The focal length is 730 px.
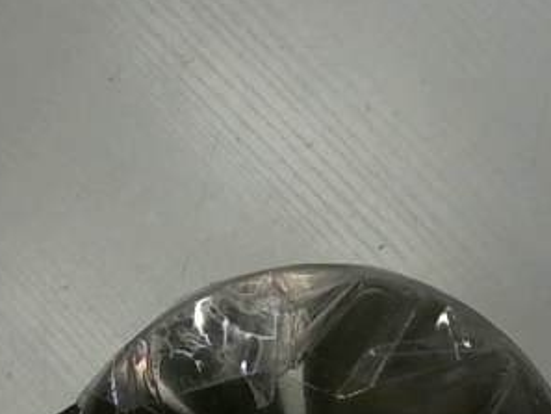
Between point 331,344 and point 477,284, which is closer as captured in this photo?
point 331,344

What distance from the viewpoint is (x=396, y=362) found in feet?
0.292

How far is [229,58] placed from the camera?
0.248m

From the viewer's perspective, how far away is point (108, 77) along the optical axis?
0.249 metres

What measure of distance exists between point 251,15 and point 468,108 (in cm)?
7.8

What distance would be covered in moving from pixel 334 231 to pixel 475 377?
15.3 centimetres

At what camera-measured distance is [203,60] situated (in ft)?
0.814

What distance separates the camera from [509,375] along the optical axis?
3.51 inches

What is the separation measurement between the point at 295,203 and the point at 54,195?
79 millimetres

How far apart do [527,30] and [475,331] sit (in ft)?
0.586

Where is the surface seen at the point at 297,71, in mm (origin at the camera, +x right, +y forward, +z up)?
(8, 246, 44)

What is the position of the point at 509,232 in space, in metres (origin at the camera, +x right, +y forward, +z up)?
(0.077, 0.237, -0.008)

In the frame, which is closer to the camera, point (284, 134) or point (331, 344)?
point (331, 344)

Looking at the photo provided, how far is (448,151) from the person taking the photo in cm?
24.1

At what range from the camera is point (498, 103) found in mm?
242

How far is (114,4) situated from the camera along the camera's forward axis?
9.90 inches

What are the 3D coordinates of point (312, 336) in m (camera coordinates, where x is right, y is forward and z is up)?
(0.005, 0.091, -0.016)

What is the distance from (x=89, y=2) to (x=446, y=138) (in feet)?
0.412

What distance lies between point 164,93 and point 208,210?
4.1 centimetres

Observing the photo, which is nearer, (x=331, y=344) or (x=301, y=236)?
(x=331, y=344)

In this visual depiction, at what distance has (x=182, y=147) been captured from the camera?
0.806 feet
